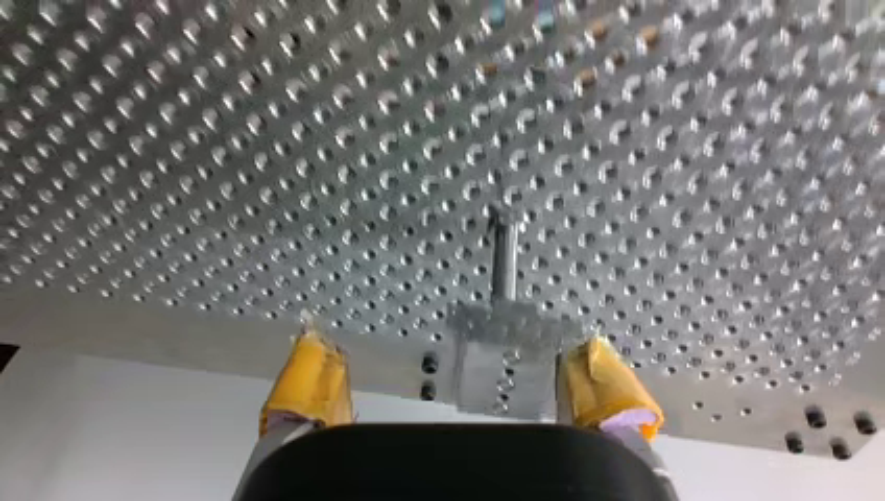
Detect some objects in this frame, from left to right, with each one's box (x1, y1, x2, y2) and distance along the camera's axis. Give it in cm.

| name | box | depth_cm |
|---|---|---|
| metal block | [0, 0, 885, 457] | 28.6 |
| silver metal post | [491, 209, 520, 301] | 30.9 |

